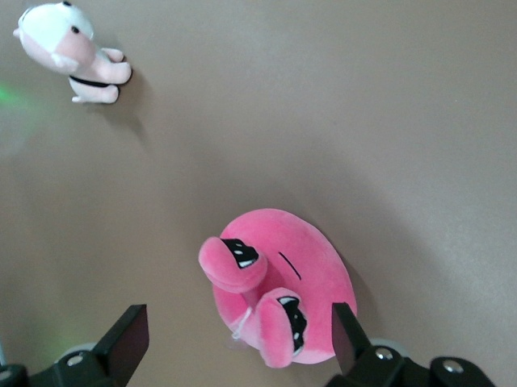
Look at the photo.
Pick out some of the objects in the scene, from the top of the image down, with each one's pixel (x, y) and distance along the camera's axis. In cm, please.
1. pink plush toy: [59, 36], 50.7 cm
2. pink plush toy: [276, 280], 28.6 cm

